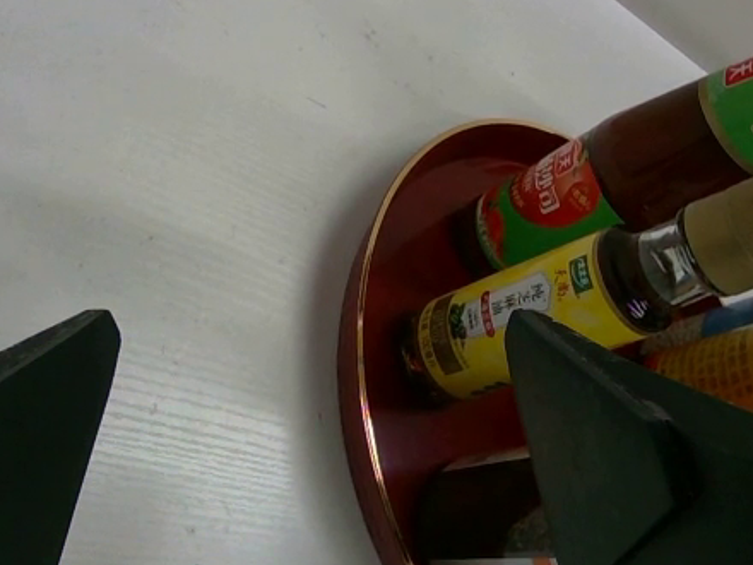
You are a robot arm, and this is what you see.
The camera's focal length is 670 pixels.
Input: Gripper needs to go left or right to reach the yellow-labelled bottle?
Output: right
